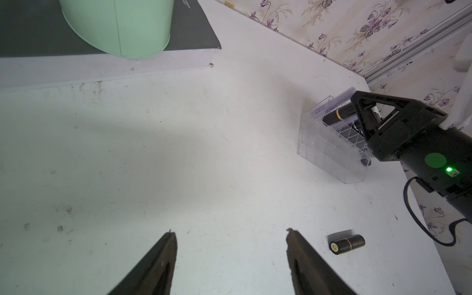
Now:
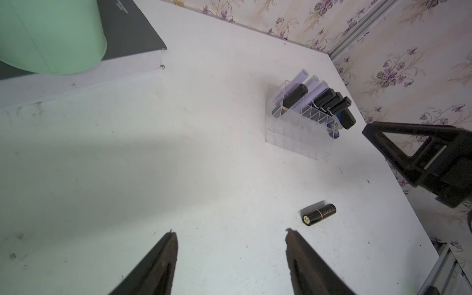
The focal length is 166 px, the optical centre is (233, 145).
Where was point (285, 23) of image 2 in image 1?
[327, 40]
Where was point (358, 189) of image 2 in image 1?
[386, 224]
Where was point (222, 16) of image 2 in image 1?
[268, 24]
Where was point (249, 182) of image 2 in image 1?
[280, 195]
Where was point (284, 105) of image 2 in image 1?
[324, 120]
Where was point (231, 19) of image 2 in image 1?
[276, 28]
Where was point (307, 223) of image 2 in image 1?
[335, 251]
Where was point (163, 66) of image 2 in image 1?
[212, 65]
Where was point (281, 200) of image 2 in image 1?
[309, 221]
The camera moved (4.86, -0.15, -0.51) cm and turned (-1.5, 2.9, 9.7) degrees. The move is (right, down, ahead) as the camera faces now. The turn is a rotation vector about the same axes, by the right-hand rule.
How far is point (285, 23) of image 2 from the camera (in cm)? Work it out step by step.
In image 1: (327, 40)
Lens distortion: small, but non-square pixels can throw off triangulation
Depth ≈ 55.8 cm
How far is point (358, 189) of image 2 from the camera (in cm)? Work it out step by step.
In image 1: (386, 224)
Lens distortion: small, but non-square pixels can throw off triangulation
Depth ≈ 41.7 cm
